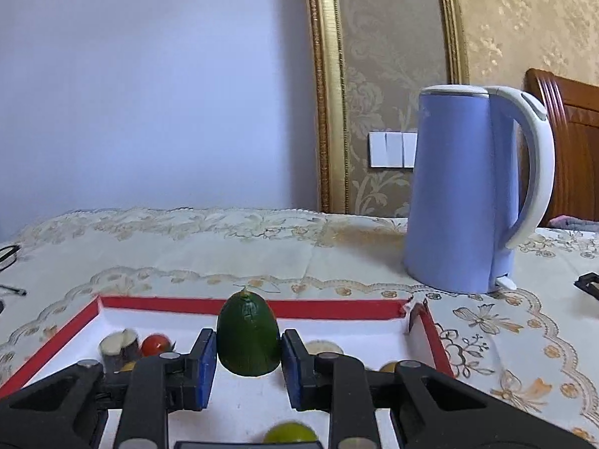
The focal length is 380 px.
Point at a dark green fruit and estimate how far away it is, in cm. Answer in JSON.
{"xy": [248, 336], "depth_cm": 13.0}
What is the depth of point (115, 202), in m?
1.129
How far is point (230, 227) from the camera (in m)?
0.661
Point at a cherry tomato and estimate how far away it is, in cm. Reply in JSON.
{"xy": [156, 343], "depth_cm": 30.3}
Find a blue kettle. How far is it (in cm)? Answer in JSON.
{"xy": [467, 223], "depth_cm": 35.7}
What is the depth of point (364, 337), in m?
0.321
